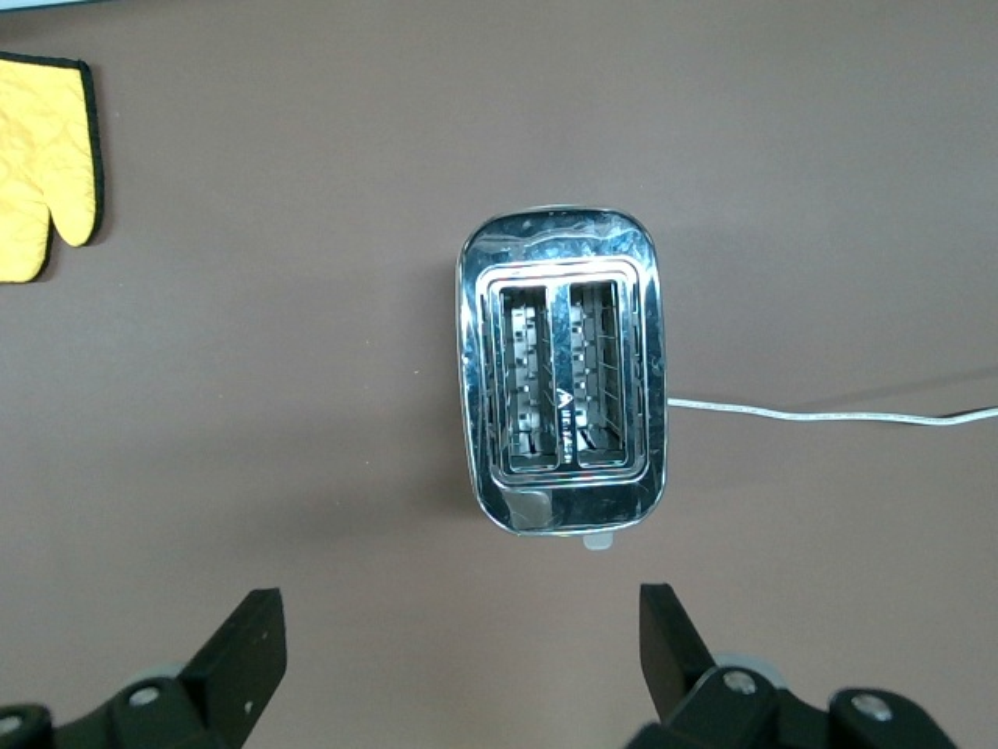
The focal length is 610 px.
<question>Find the gripper-frame vertical offset from the pointing axis to the toaster seen at (562,390).</question>
<answer>Up: 0.015 m.</answer>
<question>By how much should the gripper move forward to bring its tips level with the toaster seen at (562,390)?</question>
<answer>0.296 m.</answer>
